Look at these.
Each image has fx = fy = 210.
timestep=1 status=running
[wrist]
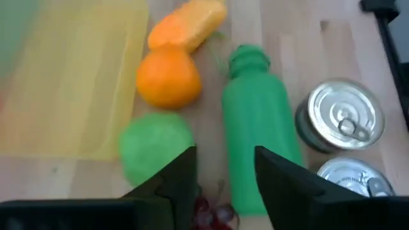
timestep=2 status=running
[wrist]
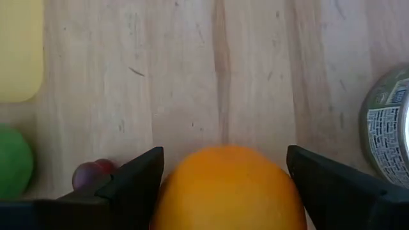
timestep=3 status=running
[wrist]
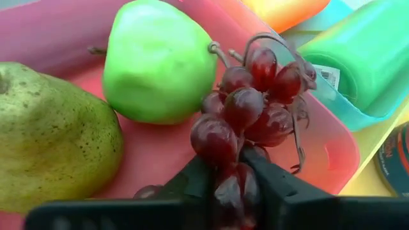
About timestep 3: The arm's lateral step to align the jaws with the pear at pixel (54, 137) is 6.9 cm to the left.
